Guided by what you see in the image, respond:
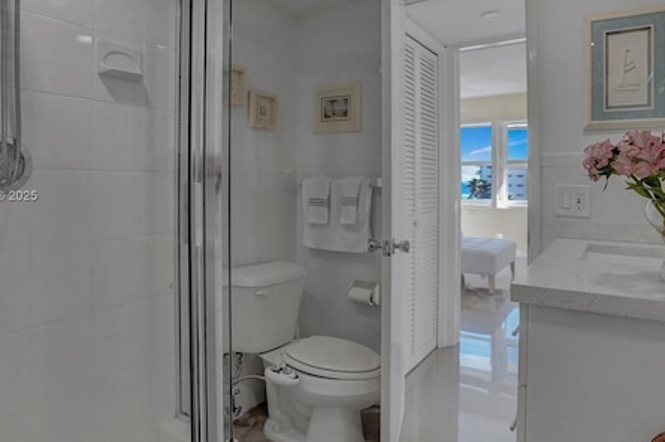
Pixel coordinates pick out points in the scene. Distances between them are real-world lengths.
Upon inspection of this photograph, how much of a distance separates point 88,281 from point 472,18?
101 inches

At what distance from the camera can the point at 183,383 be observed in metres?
1.20

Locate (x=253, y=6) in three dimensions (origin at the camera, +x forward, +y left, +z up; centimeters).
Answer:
(216, 39, 106)

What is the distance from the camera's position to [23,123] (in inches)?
47.1

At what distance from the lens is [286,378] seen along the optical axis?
199 cm

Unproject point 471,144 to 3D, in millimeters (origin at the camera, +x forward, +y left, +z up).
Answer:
(6600, -2041, 1143)

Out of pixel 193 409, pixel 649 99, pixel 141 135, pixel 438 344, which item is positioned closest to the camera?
pixel 193 409

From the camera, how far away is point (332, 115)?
2323 millimetres

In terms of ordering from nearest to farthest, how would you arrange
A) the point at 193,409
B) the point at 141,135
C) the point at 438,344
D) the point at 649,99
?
1. the point at 193,409
2. the point at 141,135
3. the point at 649,99
4. the point at 438,344

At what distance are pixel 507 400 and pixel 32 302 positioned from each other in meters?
2.32

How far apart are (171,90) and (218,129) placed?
0.87 ft

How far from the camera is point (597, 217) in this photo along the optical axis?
195 centimetres

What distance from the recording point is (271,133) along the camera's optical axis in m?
2.25

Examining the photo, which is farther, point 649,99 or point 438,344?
point 438,344

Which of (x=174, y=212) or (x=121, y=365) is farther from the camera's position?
(x=121, y=365)

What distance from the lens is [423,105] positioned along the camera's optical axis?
2.98 metres

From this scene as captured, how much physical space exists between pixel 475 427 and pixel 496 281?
11.6ft

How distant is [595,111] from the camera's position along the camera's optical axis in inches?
76.0

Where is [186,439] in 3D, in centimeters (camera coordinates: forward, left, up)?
(121, 39, -57)

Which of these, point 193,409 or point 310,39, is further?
point 310,39

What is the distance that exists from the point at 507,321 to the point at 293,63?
2.94 meters

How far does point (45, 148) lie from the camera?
1235 millimetres

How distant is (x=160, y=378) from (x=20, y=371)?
375 millimetres
